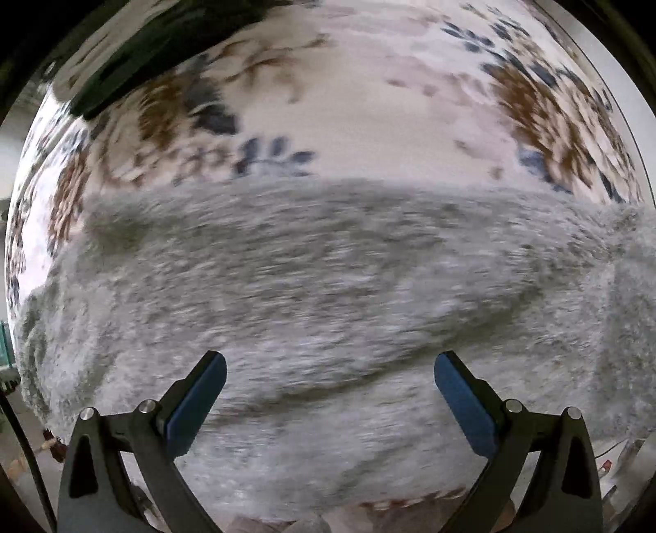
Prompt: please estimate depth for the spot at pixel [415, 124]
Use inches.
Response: roughly 8.8 in

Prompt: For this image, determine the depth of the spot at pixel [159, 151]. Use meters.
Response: roughly 0.260 m

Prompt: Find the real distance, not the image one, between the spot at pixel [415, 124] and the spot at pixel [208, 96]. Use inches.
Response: roughly 11.2 in

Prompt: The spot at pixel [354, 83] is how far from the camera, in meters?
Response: roughly 0.230 m

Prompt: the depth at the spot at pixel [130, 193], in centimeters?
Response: roughly 26.5 cm

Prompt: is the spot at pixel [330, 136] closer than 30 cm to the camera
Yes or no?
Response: yes

